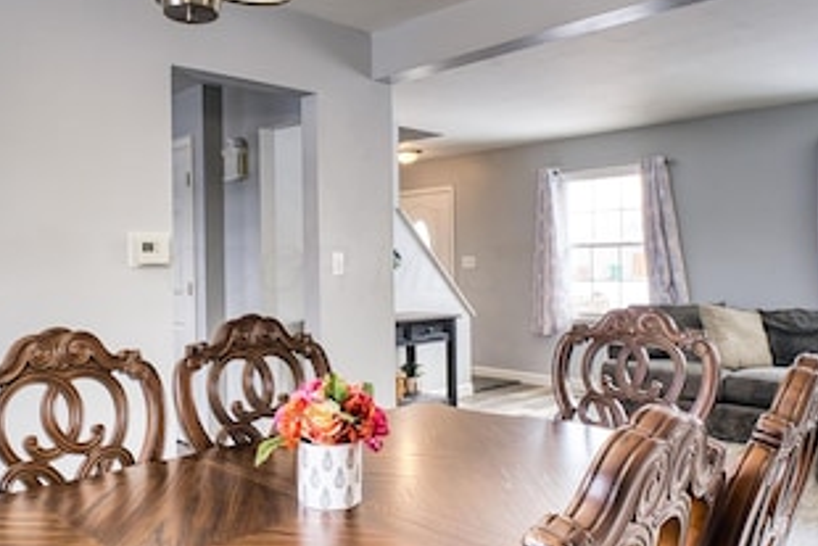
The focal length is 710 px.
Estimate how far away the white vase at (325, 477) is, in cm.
129.4
